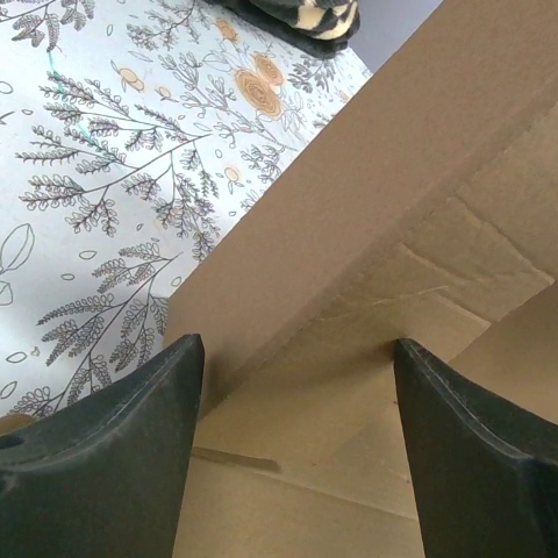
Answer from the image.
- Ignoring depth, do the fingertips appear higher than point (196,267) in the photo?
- No.
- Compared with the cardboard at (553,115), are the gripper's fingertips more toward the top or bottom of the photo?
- The gripper's fingertips are nearer the bottom of the photo than the cardboard at (553,115).
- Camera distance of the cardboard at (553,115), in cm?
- From the viewpoint of this photo, the cardboard at (553,115) is 10.1 centimetres away.
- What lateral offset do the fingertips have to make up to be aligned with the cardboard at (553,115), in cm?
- Relative to the jaws, the side-to-side position of the cardboard at (553,115) is 5.2 centimetres right.
